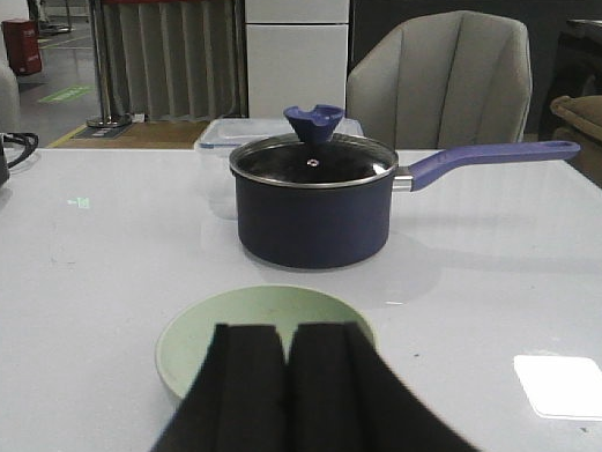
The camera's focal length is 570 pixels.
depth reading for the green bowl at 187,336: 38.6 centimeters
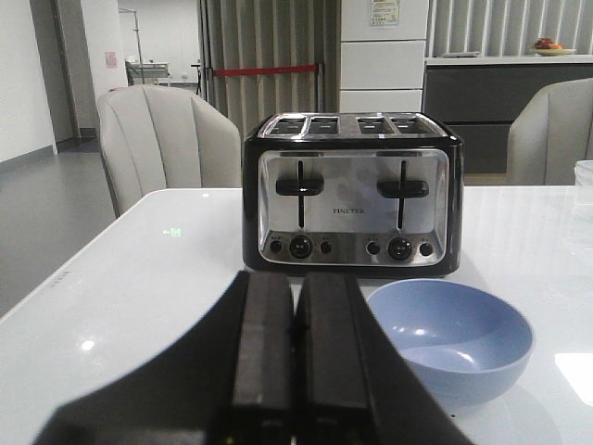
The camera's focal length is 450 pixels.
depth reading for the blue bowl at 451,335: 42.6 centimeters
